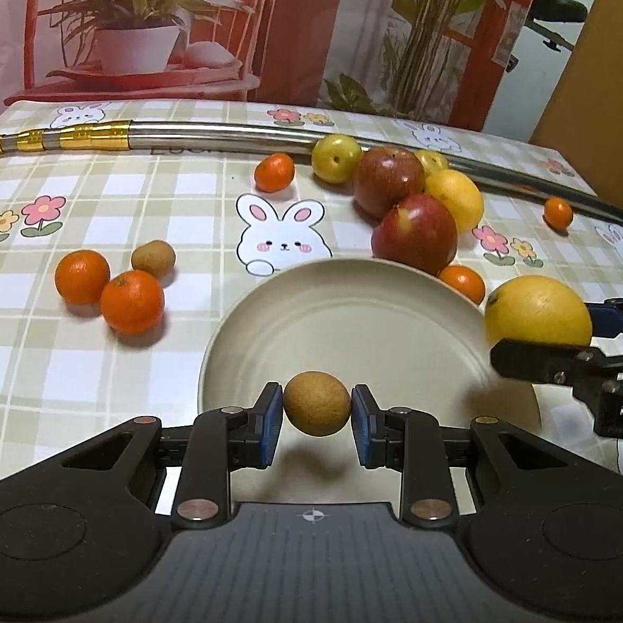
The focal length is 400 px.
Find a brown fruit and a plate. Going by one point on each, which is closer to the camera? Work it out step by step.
Brown fruit: pixel (317, 403), depth ≈ 14.5 cm
Plate: pixel (348, 306), depth ≈ 26.3 cm
Compare the depths: 14.5 < 26.3
Closer to the camera: brown fruit
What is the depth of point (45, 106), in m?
0.403
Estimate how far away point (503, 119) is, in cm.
105.6
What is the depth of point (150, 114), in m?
0.408
